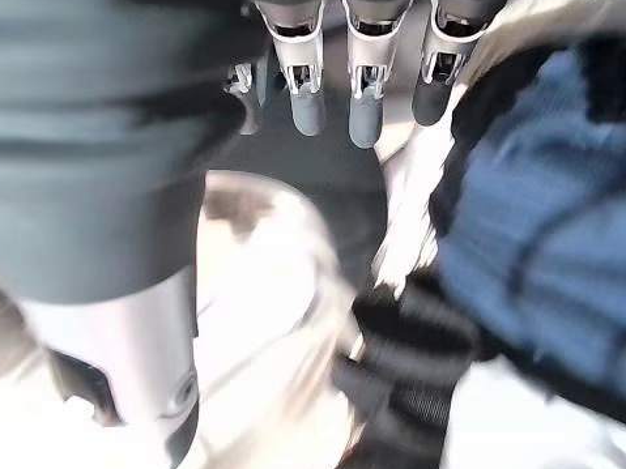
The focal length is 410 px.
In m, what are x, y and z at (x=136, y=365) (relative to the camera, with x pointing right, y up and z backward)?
(-0.036, -0.027, -0.085)

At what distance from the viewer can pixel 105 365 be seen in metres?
0.08

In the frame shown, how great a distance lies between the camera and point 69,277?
71 millimetres

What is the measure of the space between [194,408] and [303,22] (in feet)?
0.37

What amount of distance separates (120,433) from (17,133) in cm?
6.9

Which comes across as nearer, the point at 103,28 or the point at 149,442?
the point at 103,28

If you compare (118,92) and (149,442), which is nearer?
(118,92)

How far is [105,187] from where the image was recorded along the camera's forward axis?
61 millimetres

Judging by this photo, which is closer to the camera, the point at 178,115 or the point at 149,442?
the point at 178,115

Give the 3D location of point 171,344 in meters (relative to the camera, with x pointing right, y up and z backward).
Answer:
(-0.030, -0.023, -0.087)

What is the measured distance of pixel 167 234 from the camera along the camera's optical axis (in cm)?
7.3

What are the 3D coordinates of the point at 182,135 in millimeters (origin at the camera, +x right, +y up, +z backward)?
(-19, 15, -61)

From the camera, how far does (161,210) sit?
69 millimetres

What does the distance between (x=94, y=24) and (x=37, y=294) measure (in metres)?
0.05

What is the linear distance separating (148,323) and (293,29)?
0.10m

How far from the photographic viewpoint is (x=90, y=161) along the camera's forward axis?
57 millimetres

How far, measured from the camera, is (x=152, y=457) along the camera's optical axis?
10.0 cm

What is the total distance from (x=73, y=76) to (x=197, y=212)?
0.03 m

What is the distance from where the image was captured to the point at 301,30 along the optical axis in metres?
0.13

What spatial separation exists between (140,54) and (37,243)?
0.04m

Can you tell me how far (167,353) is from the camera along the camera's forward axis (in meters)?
0.09
